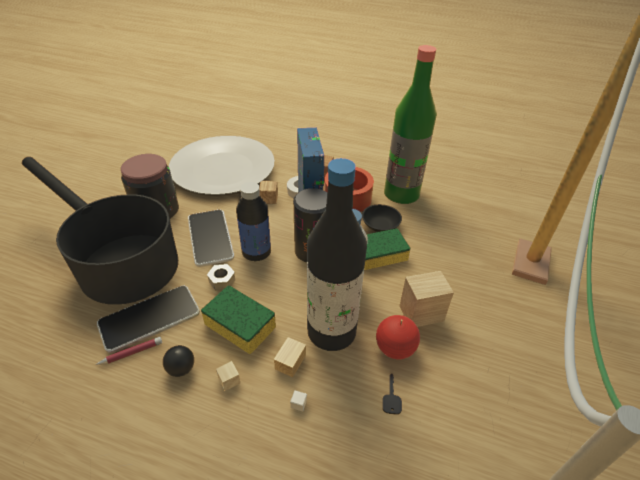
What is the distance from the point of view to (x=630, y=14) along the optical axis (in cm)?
191.1

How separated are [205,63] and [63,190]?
829 millimetres

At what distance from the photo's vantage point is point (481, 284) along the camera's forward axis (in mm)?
773

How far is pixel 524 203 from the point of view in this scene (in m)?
0.941

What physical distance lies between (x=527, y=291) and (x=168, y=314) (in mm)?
591

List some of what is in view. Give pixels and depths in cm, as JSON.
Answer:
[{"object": "sponge", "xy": [239, 319], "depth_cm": 66.4}, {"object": "pen", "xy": [131, 351], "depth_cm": 65.3}]

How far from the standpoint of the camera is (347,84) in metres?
1.350

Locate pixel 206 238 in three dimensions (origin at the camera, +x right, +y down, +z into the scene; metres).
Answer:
(-0.209, -0.003, 0.832)

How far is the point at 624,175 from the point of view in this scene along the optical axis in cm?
102.4

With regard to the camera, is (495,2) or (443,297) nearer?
(443,297)

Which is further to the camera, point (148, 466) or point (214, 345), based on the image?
point (214, 345)

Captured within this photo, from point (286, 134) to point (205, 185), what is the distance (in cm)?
27.9

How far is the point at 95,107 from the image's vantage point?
3.981 feet

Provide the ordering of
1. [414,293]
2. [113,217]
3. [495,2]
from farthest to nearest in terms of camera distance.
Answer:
1. [495,2]
2. [113,217]
3. [414,293]

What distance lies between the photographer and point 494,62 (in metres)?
1.496

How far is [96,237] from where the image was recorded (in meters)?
0.800

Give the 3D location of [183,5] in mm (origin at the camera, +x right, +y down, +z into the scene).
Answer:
(-570, -979, 1884)

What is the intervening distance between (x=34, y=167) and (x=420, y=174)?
70.9cm
